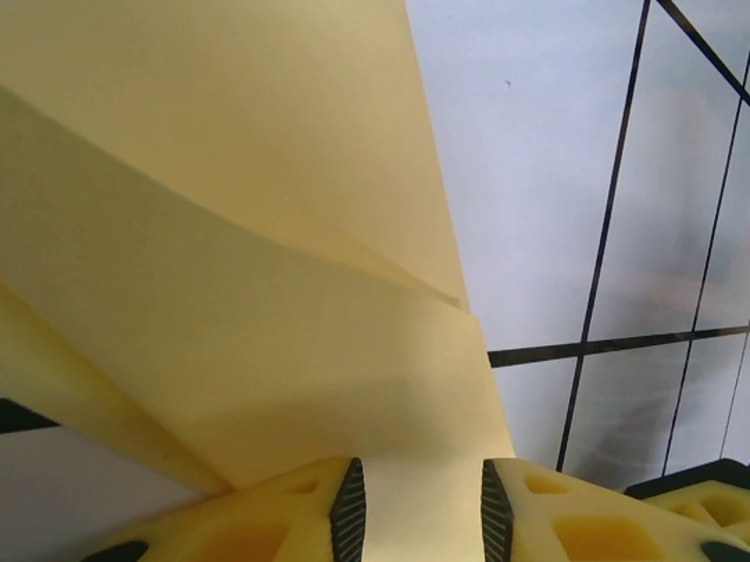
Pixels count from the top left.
My fingers reach the paper near [250, 251] once I move 23mm to the left, 44mm up and 3mm back.
